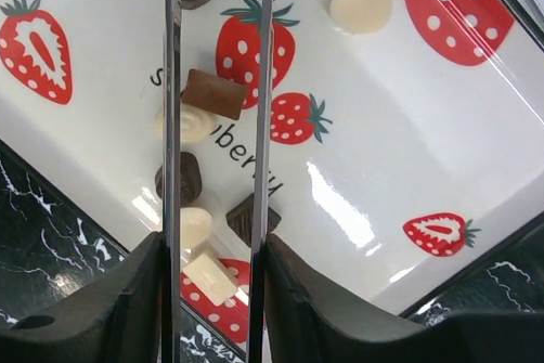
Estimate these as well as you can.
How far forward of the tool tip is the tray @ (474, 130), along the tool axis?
10.6 centimeters
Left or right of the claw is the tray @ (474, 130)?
Right
